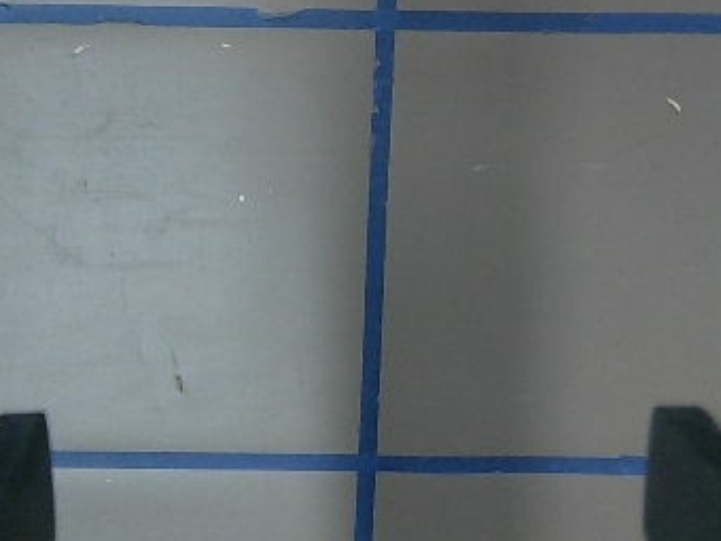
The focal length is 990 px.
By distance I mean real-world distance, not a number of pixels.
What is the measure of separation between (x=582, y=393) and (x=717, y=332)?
0.078 metres

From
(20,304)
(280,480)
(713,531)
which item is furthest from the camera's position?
(280,480)

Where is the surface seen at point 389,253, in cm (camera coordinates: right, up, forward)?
(1.5, 0.9, 52.1)

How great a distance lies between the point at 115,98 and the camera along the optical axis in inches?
19.15

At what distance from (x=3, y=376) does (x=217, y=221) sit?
14.3cm

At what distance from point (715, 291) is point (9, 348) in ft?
1.229

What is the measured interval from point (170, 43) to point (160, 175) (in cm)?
6.7

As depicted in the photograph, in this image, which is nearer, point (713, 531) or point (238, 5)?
point (713, 531)

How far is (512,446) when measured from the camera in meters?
0.558

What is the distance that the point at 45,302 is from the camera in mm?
513

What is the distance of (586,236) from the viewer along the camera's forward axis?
528 mm

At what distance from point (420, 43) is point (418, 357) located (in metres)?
0.166

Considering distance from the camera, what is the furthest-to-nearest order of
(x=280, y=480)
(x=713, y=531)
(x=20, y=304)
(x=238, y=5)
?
(x=280, y=480) > (x=20, y=304) > (x=238, y=5) > (x=713, y=531)

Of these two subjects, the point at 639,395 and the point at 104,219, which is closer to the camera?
the point at 104,219

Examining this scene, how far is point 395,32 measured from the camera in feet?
1.607

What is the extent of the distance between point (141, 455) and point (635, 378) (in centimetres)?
26.9

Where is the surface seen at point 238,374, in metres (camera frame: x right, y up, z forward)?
(-0.065, -0.055, 0.533)

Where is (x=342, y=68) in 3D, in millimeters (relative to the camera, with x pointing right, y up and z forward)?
(-9, 101, 492)

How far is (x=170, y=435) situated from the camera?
1.770ft

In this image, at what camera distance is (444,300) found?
1.742 ft

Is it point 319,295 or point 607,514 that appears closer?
point 319,295

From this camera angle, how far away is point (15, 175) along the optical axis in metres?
0.493

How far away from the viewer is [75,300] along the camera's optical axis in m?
0.514
